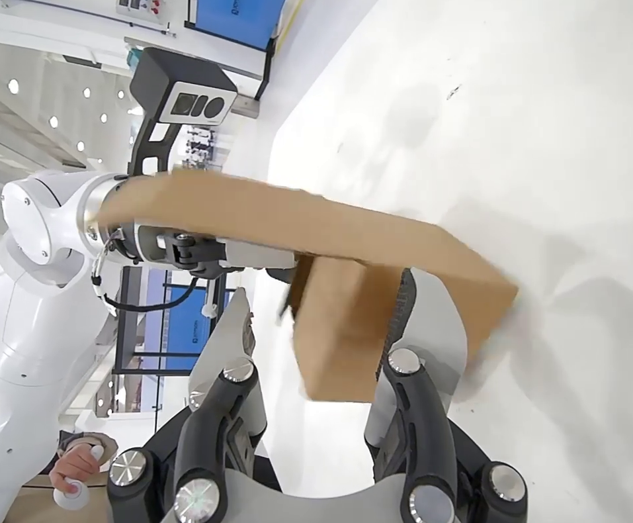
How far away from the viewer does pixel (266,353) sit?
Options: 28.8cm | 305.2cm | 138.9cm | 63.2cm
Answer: 63.2cm
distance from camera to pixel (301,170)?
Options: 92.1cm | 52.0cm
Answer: 52.0cm
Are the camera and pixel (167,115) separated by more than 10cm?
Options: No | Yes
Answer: Yes
